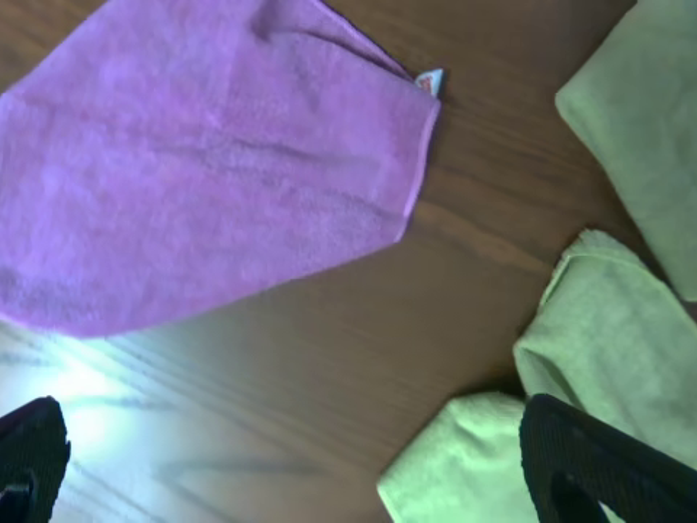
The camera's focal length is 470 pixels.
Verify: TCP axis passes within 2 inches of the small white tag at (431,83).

No

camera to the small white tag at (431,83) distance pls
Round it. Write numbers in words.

Twelve inches

